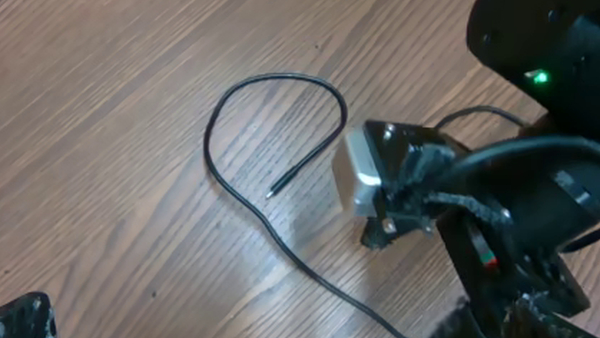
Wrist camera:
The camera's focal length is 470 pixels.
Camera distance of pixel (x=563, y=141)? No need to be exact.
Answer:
Close to 21 cm.
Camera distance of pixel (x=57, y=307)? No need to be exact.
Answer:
Close to 37 cm.
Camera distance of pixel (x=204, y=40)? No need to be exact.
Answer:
Close to 44 cm.
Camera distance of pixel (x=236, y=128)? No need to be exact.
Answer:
Close to 42 cm.
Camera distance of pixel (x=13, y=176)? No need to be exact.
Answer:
Close to 39 cm.
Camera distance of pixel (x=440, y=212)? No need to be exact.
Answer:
Close to 22 cm.
